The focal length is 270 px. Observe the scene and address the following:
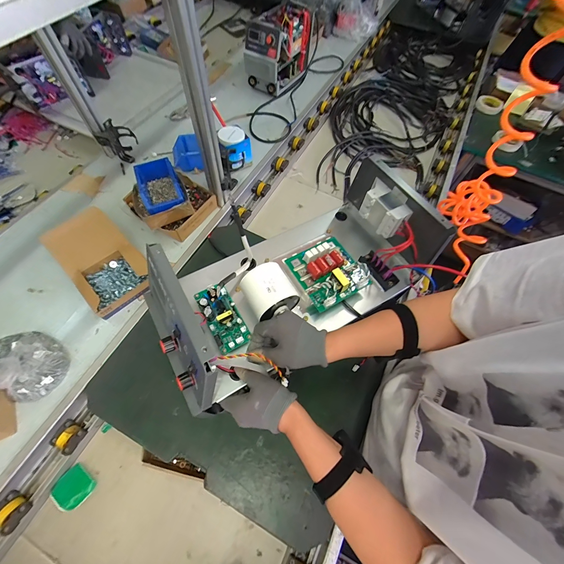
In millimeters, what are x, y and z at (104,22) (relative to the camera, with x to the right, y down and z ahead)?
(-790, -1160, 1210)

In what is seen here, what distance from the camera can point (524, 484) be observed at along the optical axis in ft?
0.74

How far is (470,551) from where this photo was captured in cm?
24.9

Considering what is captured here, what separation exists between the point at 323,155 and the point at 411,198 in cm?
87.9

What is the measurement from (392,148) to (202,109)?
937 millimetres

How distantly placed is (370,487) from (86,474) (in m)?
0.64

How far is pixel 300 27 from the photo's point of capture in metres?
1.14

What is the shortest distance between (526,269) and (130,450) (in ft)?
2.72

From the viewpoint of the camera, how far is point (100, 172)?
0.94 m

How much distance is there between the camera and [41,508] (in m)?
0.58

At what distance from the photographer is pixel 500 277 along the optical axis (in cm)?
33.5

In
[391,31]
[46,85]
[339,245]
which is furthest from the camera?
[391,31]

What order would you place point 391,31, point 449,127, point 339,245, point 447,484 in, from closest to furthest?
point 447,484, point 339,245, point 449,127, point 391,31

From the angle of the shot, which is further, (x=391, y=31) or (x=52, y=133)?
(x=391, y=31)

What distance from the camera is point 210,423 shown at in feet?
1.94

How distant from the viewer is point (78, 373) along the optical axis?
637 mm

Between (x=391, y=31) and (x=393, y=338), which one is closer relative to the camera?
(x=393, y=338)

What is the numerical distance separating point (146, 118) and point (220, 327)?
1.16m

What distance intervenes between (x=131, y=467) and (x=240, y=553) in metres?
0.30

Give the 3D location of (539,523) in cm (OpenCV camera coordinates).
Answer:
(19.6, 18.4, 20.6)

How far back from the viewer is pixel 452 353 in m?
0.34

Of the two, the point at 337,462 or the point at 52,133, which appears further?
the point at 52,133

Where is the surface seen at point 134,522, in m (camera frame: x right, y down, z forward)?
(-0.319, 0.520, 0.586)
